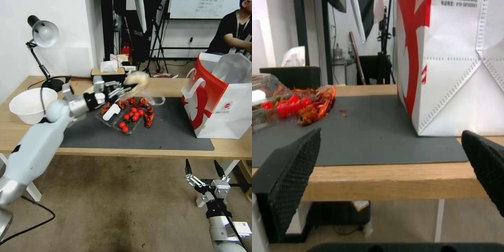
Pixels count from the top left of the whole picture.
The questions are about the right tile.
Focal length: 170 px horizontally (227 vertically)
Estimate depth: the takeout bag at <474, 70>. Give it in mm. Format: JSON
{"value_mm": 256}
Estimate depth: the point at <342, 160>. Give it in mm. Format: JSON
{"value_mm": 222}
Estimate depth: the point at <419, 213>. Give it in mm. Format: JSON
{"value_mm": 1327}
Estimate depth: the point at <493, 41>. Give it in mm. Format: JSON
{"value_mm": 248}
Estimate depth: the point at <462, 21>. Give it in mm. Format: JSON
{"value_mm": 242}
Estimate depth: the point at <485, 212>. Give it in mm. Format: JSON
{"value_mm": 1286}
